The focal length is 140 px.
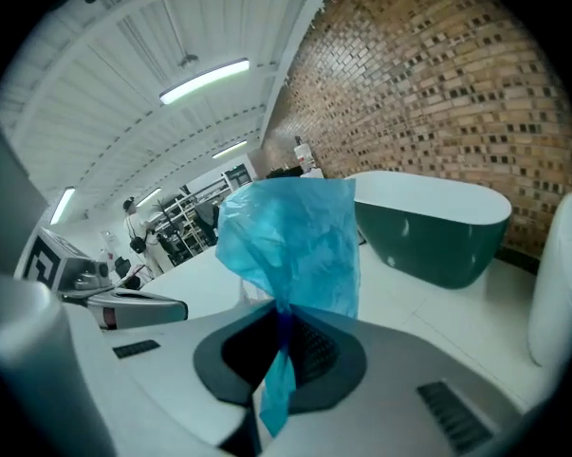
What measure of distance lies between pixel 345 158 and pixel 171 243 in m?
4.336

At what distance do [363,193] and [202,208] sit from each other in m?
2.377

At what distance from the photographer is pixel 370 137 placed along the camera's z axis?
3.751ft

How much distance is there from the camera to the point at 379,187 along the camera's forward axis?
1.162m

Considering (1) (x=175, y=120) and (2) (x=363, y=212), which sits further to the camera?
(1) (x=175, y=120)

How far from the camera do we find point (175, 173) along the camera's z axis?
404.2cm

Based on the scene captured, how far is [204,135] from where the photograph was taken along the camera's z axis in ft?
9.450

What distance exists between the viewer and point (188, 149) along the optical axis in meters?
3.181

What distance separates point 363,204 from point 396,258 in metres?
0.447

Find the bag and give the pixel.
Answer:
(289, 240)

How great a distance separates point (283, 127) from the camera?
263.0 cm

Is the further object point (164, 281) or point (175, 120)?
point (175, 120)

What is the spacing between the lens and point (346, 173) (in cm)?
176.1

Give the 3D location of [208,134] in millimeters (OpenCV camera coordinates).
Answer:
(-1923, -2362, 2911)

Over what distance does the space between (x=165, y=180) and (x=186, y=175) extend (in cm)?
79.3

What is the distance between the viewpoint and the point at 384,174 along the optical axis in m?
1.146

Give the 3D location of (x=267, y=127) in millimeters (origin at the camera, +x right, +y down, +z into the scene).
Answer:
(-501, -2746, 3393)

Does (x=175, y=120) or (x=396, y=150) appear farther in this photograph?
(x=175, y=120)
